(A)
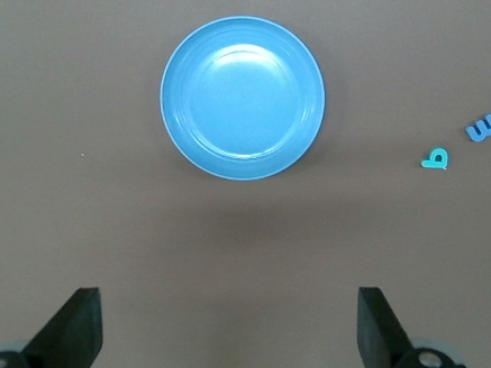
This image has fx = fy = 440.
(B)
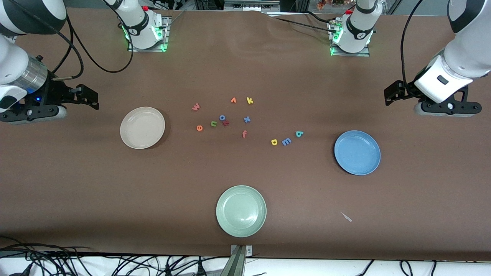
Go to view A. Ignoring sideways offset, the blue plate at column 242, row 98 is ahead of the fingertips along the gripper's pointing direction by 383 millimetres.
